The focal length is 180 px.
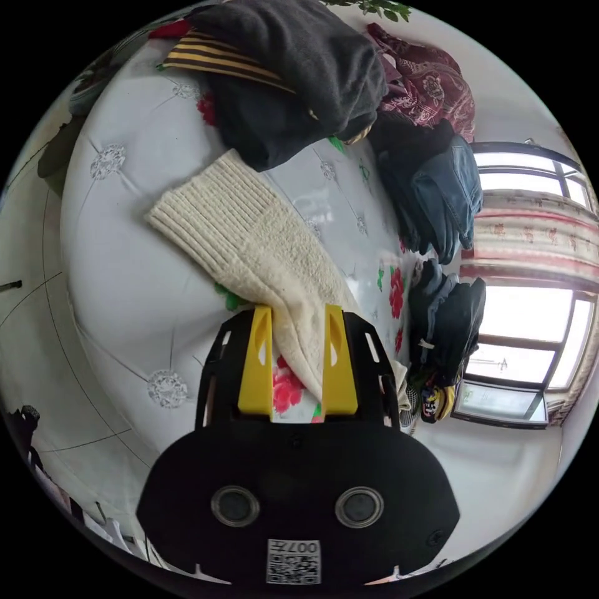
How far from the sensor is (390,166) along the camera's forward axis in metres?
0.379

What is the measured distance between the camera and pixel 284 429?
5.0 cm

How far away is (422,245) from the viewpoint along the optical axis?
1.920 feet
